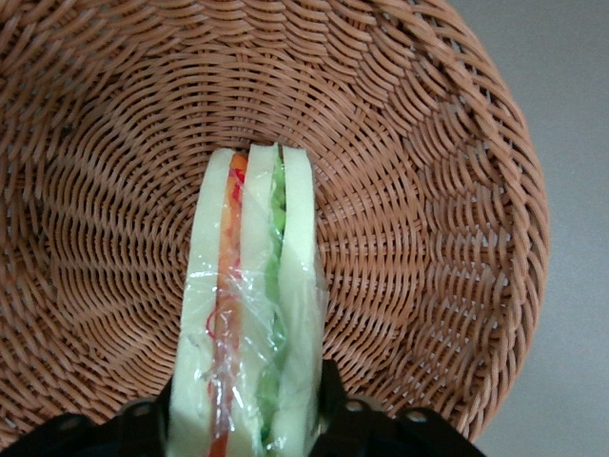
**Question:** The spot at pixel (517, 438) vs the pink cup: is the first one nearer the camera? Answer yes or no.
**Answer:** I don't see the pink cup anywhere in the frame.

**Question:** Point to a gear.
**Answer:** The camera can't see the gear from here.

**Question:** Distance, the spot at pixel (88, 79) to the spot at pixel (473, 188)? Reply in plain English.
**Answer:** Best guess: 192 millimeters.

